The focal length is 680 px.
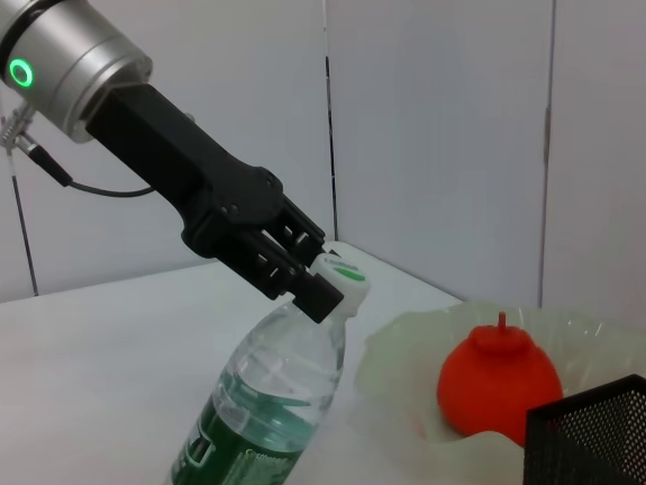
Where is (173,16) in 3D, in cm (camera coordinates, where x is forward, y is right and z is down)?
(82.1, -17.8, -27.0)

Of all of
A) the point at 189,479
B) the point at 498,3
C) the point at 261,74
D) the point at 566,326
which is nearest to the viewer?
the point at 189,479

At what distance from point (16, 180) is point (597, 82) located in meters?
0.630

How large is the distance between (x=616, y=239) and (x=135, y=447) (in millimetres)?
399

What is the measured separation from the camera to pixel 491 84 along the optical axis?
2.085 feet

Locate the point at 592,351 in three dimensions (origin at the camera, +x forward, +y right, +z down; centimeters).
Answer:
(52.2, 20.6, 8.3)

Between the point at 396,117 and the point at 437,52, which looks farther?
the point at 396,117

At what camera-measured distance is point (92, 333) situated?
705 mm

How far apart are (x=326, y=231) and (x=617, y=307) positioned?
493mm

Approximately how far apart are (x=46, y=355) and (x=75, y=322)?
78mm

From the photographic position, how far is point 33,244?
0.825 metres

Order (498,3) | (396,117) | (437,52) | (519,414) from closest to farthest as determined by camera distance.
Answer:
(519,414), (498,3), (437,52), (396,117)

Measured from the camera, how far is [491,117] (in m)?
0.642

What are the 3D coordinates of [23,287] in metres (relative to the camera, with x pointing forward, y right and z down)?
(0.832, -0.362, 0.054)

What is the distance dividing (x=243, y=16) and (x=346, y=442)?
572mm

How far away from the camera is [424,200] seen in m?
0.770

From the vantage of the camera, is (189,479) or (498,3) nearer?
(189,479)

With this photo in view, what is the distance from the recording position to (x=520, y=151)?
0.616 m

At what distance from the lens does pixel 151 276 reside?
867 millimetres

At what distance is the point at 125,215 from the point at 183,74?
0.189m

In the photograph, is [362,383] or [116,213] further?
[116,213]

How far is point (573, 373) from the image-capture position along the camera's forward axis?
52.4cm

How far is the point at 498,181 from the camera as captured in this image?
0.651 metres
